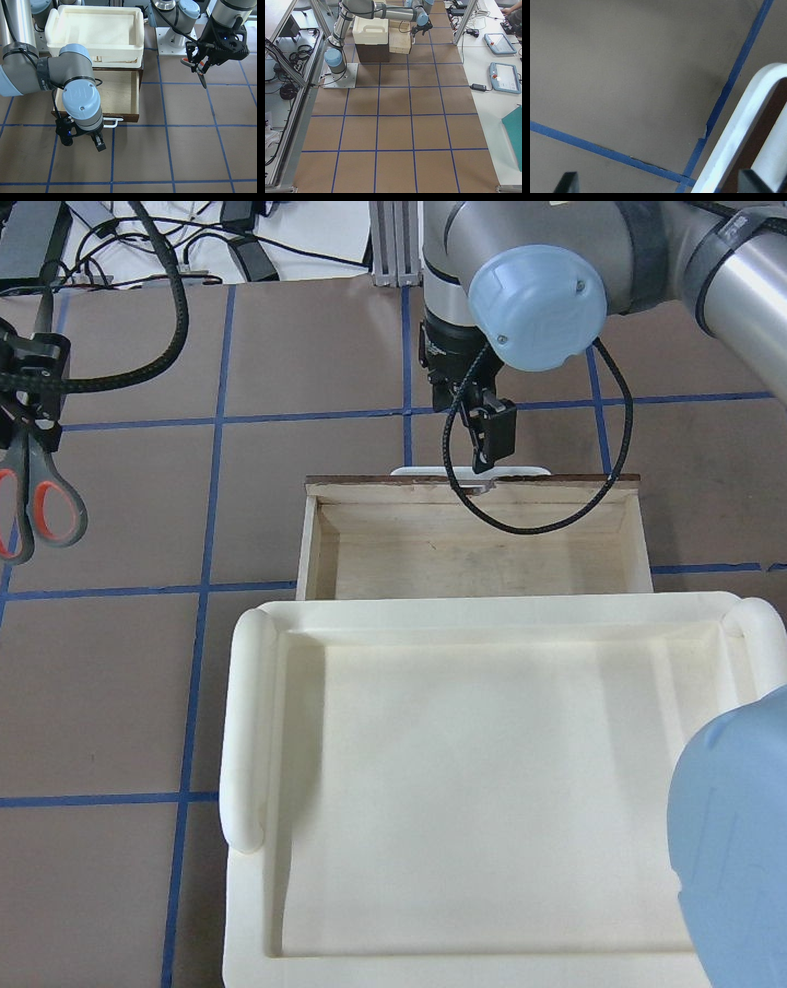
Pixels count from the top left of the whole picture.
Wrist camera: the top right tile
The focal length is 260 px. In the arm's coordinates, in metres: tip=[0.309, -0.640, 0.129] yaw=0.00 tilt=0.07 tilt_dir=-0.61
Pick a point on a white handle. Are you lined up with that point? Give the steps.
White handle: pixel (740, 125)
Going straight down, the gripper lands at: (641, 117)
Offset right in the image ≈ 0.046 m
Offset up in the image ≈ 0.035 m, after correcting for the viewing angle (in raw pixels, the point is below the landing spot)
Image right, in the arm's axes = (cos(yaw), sin(yaw)) = (cos(0.00), sin(0.00)) = (1.000, 0.000)
Image up, in the arm's axes = (-sin(yaw), cos(yaw)) = (0.000, 1.000)
Move = offset right * image right + offset up * image up = 0.046 * (1.000, 0.000) + 0.035 * (0.000, 1.000) = (0.046, 0.035) m
Goal = tip + move = (0.309, -0.640) + (0.046, 0.035) = (0.355, -0.605) m
Length of the move = sqrt(0.046^2 + 0.035^2) = 0.058 m
Lined up (within 0.02 m)? 0.058 >= 0.02, so no
